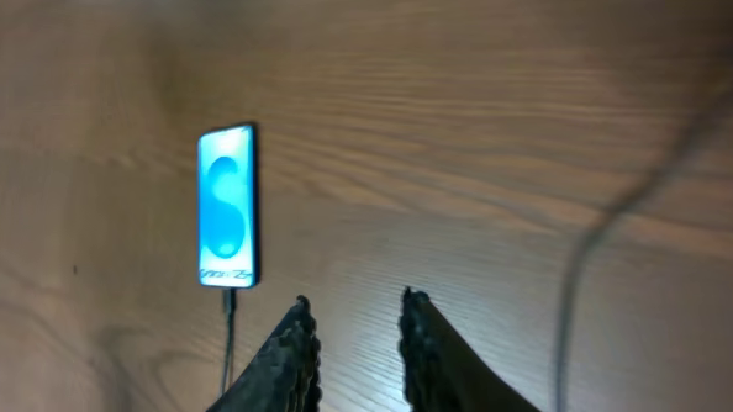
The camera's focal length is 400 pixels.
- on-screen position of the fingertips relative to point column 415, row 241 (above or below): Below.
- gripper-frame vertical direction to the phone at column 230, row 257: Down.
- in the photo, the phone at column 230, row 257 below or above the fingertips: Above.
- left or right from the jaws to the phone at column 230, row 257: Left.
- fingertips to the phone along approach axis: 25.4 centimeters.
